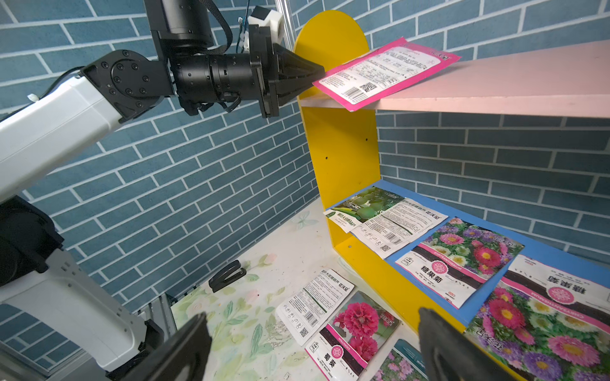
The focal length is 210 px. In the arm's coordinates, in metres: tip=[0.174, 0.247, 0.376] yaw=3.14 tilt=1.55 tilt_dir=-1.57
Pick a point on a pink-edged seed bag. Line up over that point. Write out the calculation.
Pink-edged seed bag: pixel (386, 72)
Spot straight below the gripper: below the picture
Error right in the picture ~ 0.126 m
Error up in the picture ~ 0.272 m
Picture right, in the arm's axes = (cos(yaw), sin(yaw)) = (cos(3.14), sin(3.14)) = (-1.000, 0.002)
Picture up, in the arm's axes = (-sin(yaw), cos(yaw)) = (-0.002, -1.000)
Move = error right * picture right + error up * picture up = 0.126 * (-1.000, 0.002) + 0.272 * (-0.002, -1.000) = (-0.127, -0.272) m
Target = tip + move = (0.174, 0.247) + (-0.127, -0.272) = (0.047, -0.025) m
Distance to move = sqrt((-0.127)**2 + (-0.272)**2) = 0.300 m
Lined up to begin with (within 0.02 m)? 0.300 >= 0.02, so no
